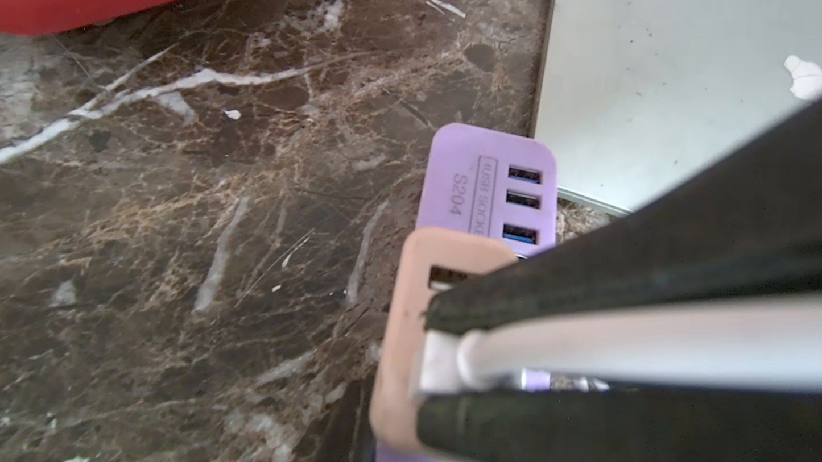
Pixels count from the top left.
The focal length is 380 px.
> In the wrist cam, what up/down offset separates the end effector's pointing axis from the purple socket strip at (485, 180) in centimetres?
2.5 centimeters up
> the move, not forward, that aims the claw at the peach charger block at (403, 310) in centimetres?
0.5 centimeters to the left; 3.3 centimeters up
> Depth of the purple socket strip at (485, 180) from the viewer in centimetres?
approx. 13.7 centimeters
